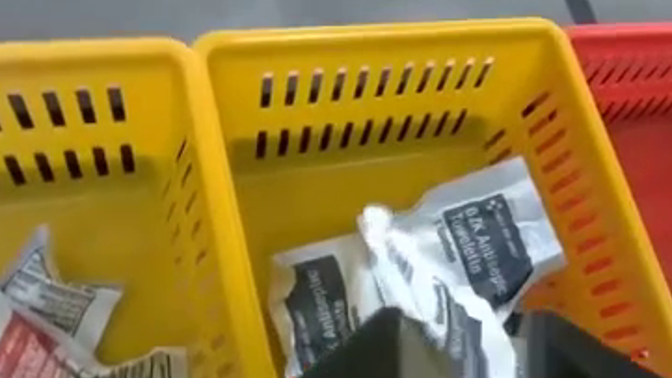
The straight-line distance between the gripper tips and the packet near (17, 375) is 11.4 centimetres.
